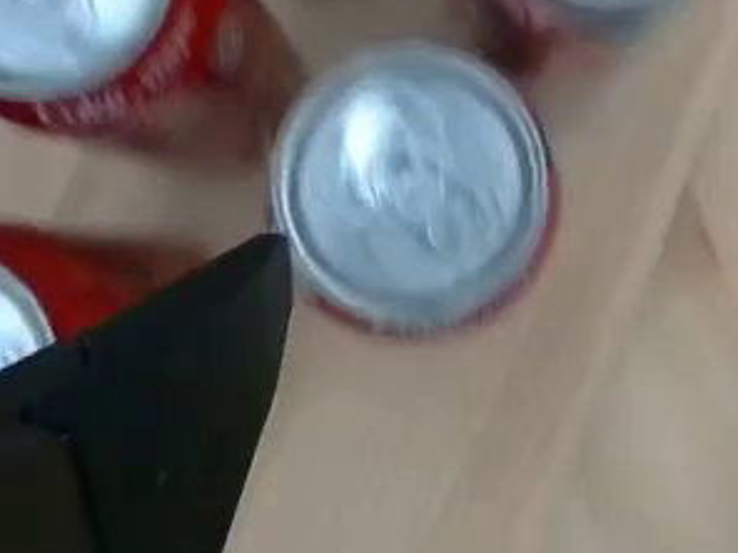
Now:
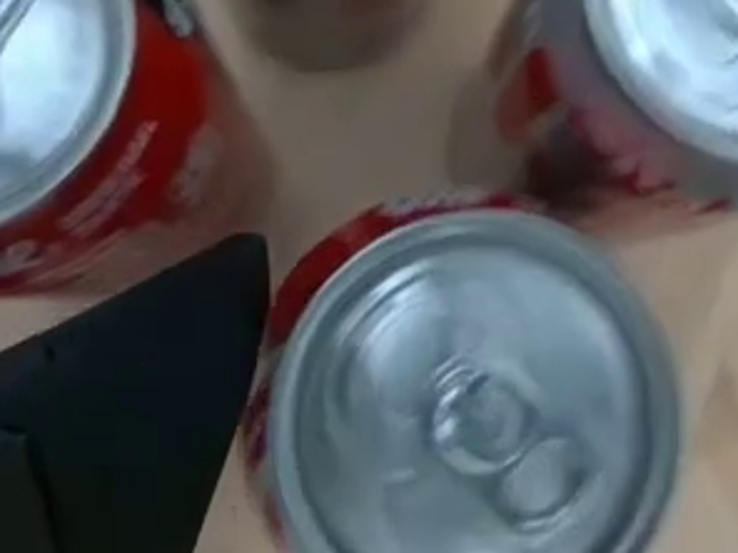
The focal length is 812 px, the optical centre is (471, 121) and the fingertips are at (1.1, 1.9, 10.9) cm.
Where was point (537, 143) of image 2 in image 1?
[473, 15]
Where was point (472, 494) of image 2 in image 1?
[414, 234]
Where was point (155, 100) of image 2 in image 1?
out of view
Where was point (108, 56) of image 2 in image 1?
out of view
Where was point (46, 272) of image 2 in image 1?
[135, 121]
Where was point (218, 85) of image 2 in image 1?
out of view
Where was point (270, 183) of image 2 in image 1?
[297, 73]
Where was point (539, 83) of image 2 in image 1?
out of view
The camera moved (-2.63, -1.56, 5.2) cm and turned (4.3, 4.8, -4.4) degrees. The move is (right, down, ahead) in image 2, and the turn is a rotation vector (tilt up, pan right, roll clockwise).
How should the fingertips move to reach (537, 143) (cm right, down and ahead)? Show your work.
Same point in image 1: (473, 15)
Lens distortion: small
Without the rotation = (473, 15) rotated by (-4.3, -4.8, 4.4) degrees = (411, 74)
Disparity in x = 411 − 537 = -126 px
Pixels from centre = 411 − 471 = -60 px
Depth = (focal length × move right − pixels from centre × move ahead) / disparity = (812 × (-2.63) − (-60) × 5.2) / (-126) = (-2135.56 − (-312)) / (-126) = -1823.56 / (-126) = 14.5 cm
Right of the camera = (x − centre x) × depth / focal length = (537 − 471) × 14.5 / 812 = 1.2 cm
Down from the camera = (y − centre y) × depth / focal length = (143 − 121) × 14.5 / 812 = 0.4 cm
From the fingertips = (right, down, depth) − fingertips = (1.2, 0.4, 14.5) − (1.1, 1.9, 10.9) = (0.1, -1.5, 3.6) cm
Would the fingertips close on that exact spot? no
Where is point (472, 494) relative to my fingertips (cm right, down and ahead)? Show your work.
Same point in image 1: (414, 234)
Lens distortion: small
Without the rotation = (414, 234) rotated by (-4.3, -4.8, 4.4) degrees = (333, 291)
Disparity in y = 291 − 494 = -203 px
Pixels from centre = 291 − 121 = 170 px
Depth = (focal length × move down − pixels from centre × move ahead) / disparity = (812 × (-1.56) − 170 × 5.2) / (-203) = (-1266.72 − 884) / (-203) = -2150.72 / (-203) = 10.6 cm
Right of the camera = (x − centre x) × depth / focal length = (472 − 471) × 10.6 / 812 = 0.0 cm
Down from the camera = (y − centre y) × depth / focal length = (494 − 121) × 10.6 / 812 = 4.9 cm
From the fingertips = (right, down, depth) − fingertips = (0.0, 4.9, 10.6) − (1.1, 1.9, 10.9) = (-1.1, 3.0, -0.3) cm
Would the fingertips close on that exact spot? no
